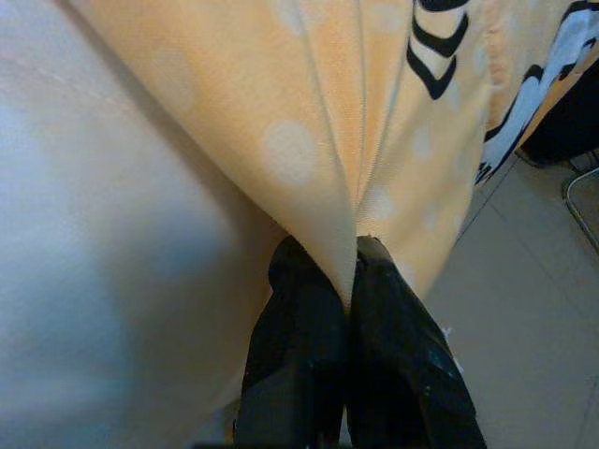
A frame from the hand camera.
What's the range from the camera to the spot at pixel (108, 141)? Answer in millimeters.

About 72 millimeters

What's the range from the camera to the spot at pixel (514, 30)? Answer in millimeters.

About 168 millimeters

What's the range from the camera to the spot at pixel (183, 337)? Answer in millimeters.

About 86 millimeters

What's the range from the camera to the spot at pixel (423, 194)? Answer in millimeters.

About 129 millimeters

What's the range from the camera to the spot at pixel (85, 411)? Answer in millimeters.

About 78 millimeters

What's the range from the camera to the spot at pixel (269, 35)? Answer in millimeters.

About 64 millimeters

